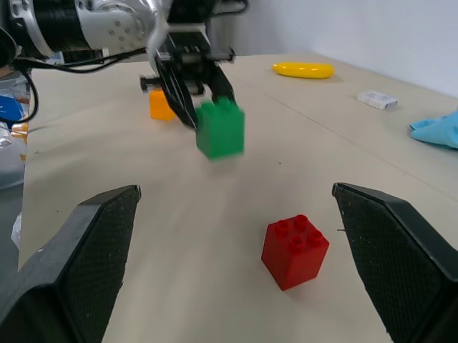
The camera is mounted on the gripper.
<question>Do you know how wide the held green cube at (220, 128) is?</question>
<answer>4.3 centimeters</answer>
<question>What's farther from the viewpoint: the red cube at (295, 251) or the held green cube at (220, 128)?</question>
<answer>the held green cube</answer>
